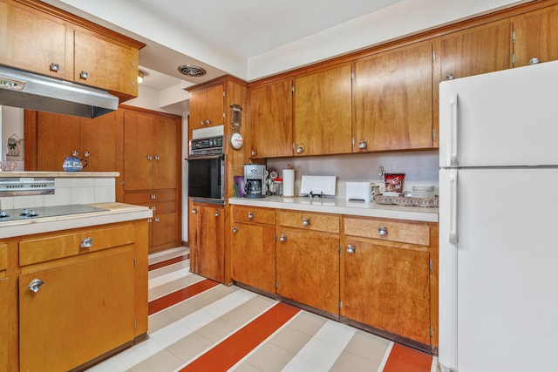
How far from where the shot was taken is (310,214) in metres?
2.15

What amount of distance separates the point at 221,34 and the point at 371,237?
2.19 meters

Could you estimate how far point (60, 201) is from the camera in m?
1.88

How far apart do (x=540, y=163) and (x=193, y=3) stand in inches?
92.3

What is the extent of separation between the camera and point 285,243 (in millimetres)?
2314

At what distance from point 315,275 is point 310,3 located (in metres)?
2.13

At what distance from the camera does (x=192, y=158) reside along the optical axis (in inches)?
119

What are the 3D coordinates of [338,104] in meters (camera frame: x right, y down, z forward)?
(0.54, -0.73, 2.32)

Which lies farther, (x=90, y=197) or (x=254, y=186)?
(x=254, y=186)

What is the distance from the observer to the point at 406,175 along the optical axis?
7.51 ft

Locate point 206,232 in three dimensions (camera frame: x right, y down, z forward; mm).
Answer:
(-823, 523, 2932)

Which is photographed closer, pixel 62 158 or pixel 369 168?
pixel 369 168

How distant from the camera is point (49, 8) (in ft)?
5.40

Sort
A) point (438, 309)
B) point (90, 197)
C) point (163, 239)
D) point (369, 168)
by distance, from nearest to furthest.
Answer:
1. point (438, 309)
2. point (90, 197)
3. point (369, 168)
4. point (163, 239)

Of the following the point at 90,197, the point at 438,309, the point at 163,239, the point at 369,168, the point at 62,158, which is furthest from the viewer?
the point at 163,239

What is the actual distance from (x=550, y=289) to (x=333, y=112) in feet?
5.89

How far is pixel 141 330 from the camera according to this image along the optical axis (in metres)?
1.78

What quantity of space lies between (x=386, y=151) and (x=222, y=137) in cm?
161

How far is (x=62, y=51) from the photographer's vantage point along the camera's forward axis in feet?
5.70

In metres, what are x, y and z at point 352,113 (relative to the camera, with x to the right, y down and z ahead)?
(0.64, -0.63, 2.25)

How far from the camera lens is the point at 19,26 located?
1.57m

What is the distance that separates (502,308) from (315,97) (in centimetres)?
202

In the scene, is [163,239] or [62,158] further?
[163,239]
